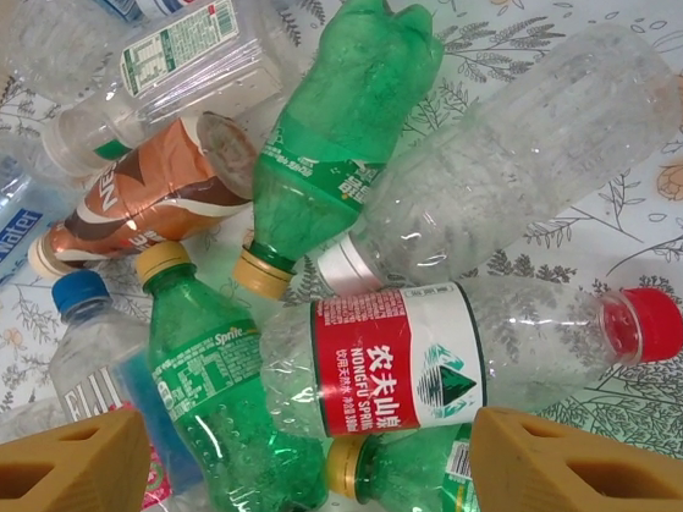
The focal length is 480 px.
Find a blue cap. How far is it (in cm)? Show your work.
Location: (81, 286)
Opposite edges: (53, 298), (102, 280)
Span in the image = √((102 − 53)² + (298 − 280)²) = 52 px
True span ≈ 3.0 cm
Distance from the camera = focal length × true span ÷ span in the image = 480 × 3.0 ÷ 52 = 27.7 cm
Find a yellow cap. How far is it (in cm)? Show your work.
Location: (168, 253)
Opposite edges: (137, 270), (184, 248)
Span in the image = √((184 − 137)² + (270 − 248)²) = 52 px
True span ≈ 2.8 cm
Distance from the camera = focal length × true span ÷ span in the image = 480 × 2.8 ÷ 52 = 25.8 cm
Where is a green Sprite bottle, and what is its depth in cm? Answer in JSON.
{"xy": [416, 473], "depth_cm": 20.7}
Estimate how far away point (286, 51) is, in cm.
27.5
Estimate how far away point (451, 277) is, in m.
0.221
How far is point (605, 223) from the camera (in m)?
0.234
